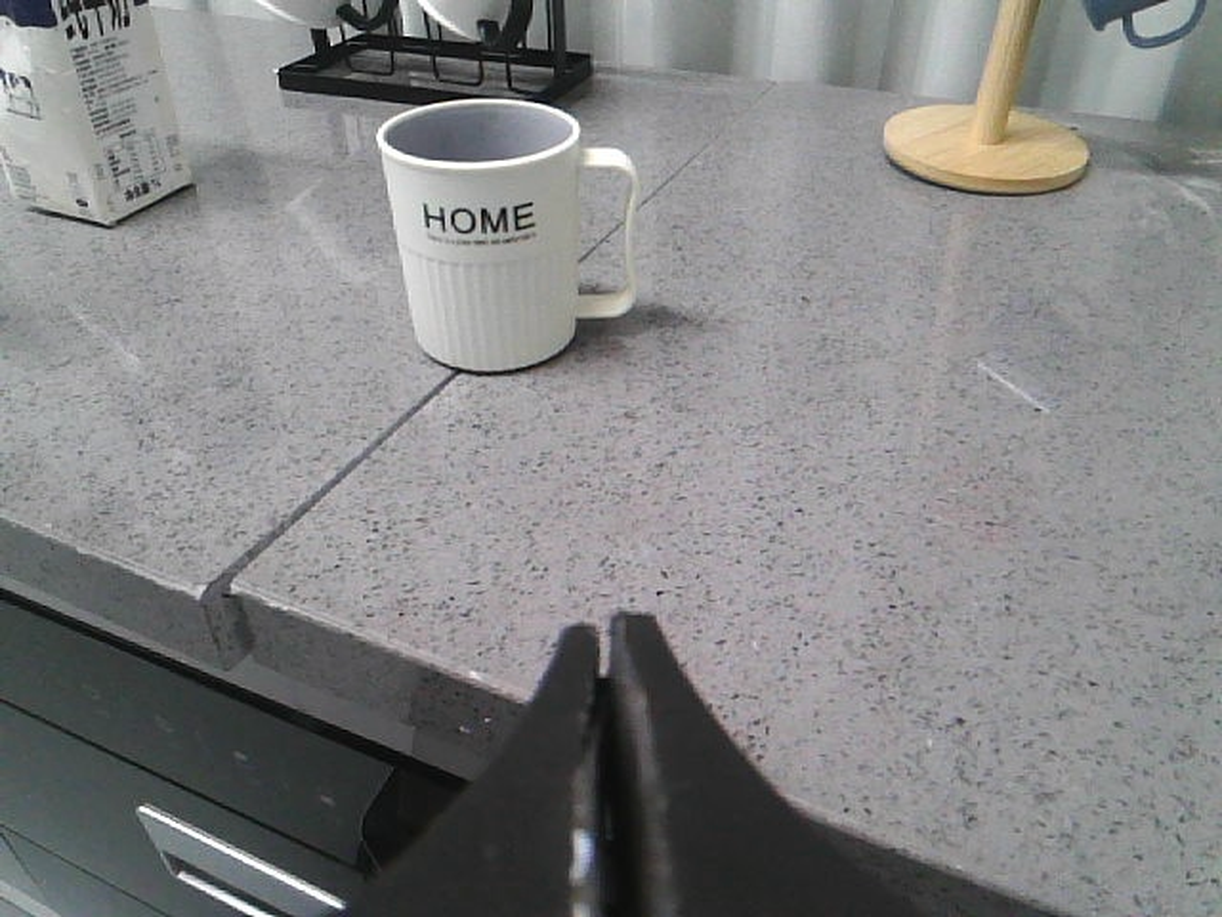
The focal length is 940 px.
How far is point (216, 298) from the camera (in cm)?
47.4
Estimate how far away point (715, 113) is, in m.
0.696
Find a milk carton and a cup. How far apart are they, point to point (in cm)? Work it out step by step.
Milk carton: pixel (90, 151), depth ≈ 52.0 cm
Cup: pixel (482, 170), depth ≈ 35.5 cm
Gap across the image ≈ 24.2 cm
Depth gap = 52.0 - 35.5 = 16.5 cm
Total distance = sqrt(gap across the image^2 + depth gap^2) = sqrt(24.2^2 + 16.5^2) = 29.3 cm
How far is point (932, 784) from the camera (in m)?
0.253
